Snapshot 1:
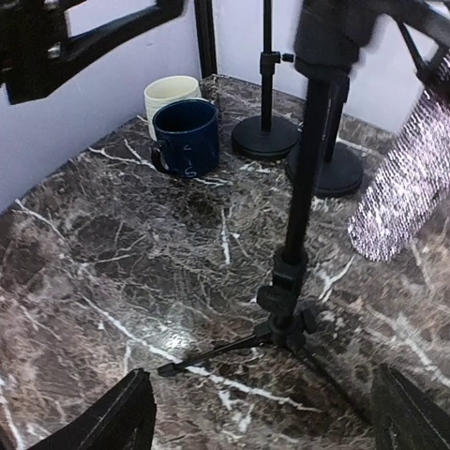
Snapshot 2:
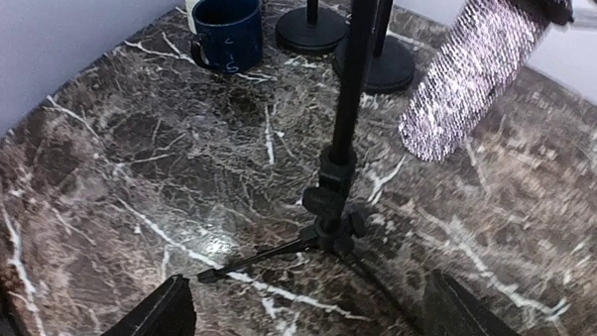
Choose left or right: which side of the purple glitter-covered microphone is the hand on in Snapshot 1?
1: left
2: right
1
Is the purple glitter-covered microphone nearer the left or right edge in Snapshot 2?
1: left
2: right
2
